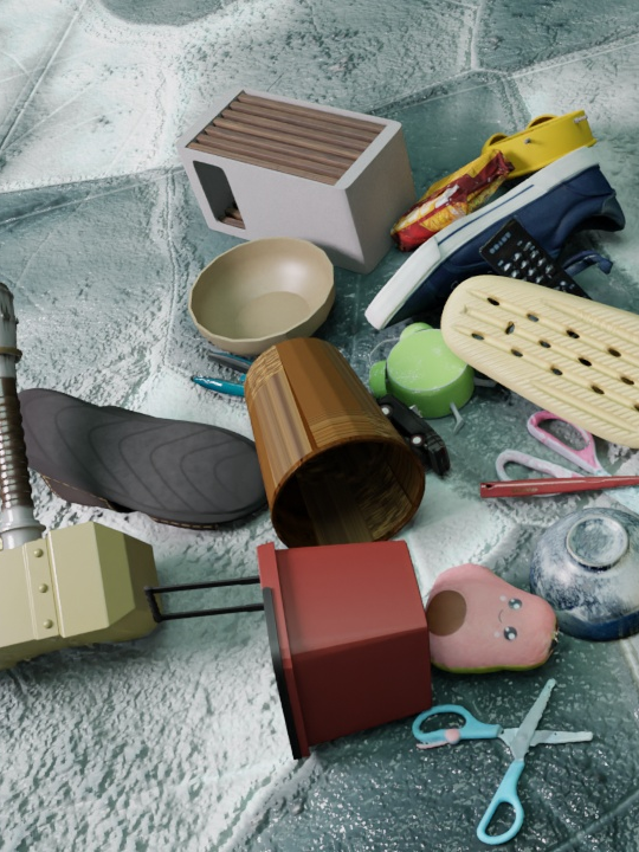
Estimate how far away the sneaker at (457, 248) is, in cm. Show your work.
Opposite edges: (367, 322), (616, 197)
Physical size across the line of sight ~ 27.6 cm
Apparent size = sqrt((616 - 367)**2 + (322 - 197)**2) = 279 px
Focal length ~ 1090 px
Depth = focal length * physical size / apparent size = 1090 * 27.6 / 279 = 107.8 cm
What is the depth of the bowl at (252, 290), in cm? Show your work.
Opposite edges: (188, 295), (335, 295)
Physical size across the line of sight ~ 15.1 cm
Apparent size = 335 - 188 = 147 px
Depth = focal length * physical size / apparent size = 1090 * 15.1 / 147 = 112.0 cm
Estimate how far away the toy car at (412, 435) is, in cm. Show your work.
Opposite edges: (387, 395), (448, 474)
Physical size across the line of sight ~ 9.0 cm
Apparent size = sqrt((448 - 387)**2 + (474 - 395)**2) = 100 px
Depth = focal length * physical size / apparent size = 1090 * 9.0 / 100 = 98.1 cm
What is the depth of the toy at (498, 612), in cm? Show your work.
Opposite edges: (426, 618), (556, 618)
Physical size across the line of sight ~ 10.2 cm
Apparent size = 556 - 426 = 130 px
Depth = focal length * physical size / apparent size = 1090 * 10.2 / 130 = 85.5 cm
